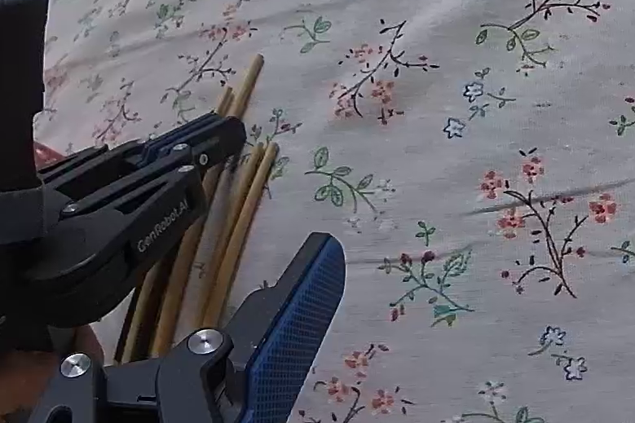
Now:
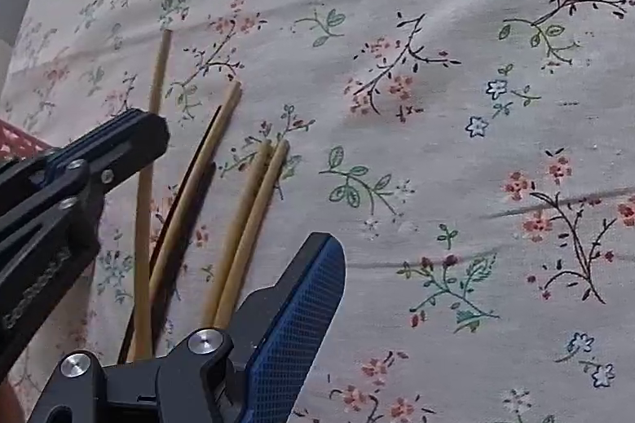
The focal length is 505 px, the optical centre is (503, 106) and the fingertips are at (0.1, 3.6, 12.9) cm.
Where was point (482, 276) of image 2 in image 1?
[459, 272]
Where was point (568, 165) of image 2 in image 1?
[541, 165]
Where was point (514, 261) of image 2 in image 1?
[489, 256]
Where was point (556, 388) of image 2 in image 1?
[530, 380]
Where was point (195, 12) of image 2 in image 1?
[189, 20]
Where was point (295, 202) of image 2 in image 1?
[283, 202]
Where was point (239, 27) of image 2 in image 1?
[231, 34]
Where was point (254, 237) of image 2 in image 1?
[244, 236]
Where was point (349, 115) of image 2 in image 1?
[333, 118]
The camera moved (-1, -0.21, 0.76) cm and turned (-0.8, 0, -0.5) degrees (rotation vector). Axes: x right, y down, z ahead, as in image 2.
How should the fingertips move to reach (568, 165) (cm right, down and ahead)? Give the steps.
In image 1: (541, 165)
Lens distortion: small
Without the rotation = (541, 165) rotated by (0.8, 0, 0.5) degrees = (540, 158)
Shift in x = 540 − 568 = -28 px
Pixels from centre = 540 − 503 = 37 px
Depth = (focal length × move right − pixels from centre × move ahead) / shift = (505 × (-1) − 37 × 0.76) / (-28) = (-505 − 28.12) / (-28) = -533.12 / (-28) = 19.0 cm
Right of the camera = (x − centre x) × depth / focal length = (568 − 503) × 19.0 / 505 = 2.4 cm
Down from the camera = (y − centre y) × depth / focal length = (165 − 106) × 19.0 / 505 = 2.2 cm
Offset = (right, down, depth) − fingertips = (2.4, 2.2, 19.0) − (0.1, 3.6, 12.9) = (2.3, -1.4, 6.1) cm
Between the fingers? no
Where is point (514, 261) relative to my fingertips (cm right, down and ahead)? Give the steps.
In image 1: (489, 256)
Lens distortion: small
Without the rotation = (489, 256) rotated by (0.8, 0, 0.5) degrees = (488, 248)
Shift in x = 488 − 514 = -26 px
Pixels from centre = 488 − 503 = -15 px
Depth = (focal length × move right − pixels from centre × move ahead) / shift = (505 × (-1) − (-15) × 0.76) / (-26) = (-505 − (-11.4)) / (-26) = -493.6 / (-26) = 19.0 cm
Right of the camera ≈ 0.4 cm
Down from the camera ≈ 6.0 cm
Offset = (right, down, depth) − fingertips = (0.4, 6.0, 19.0) − (0.1, 3.6, 12.9) = (0.3, 2.4, 6.1) cm
Between the fingers? no
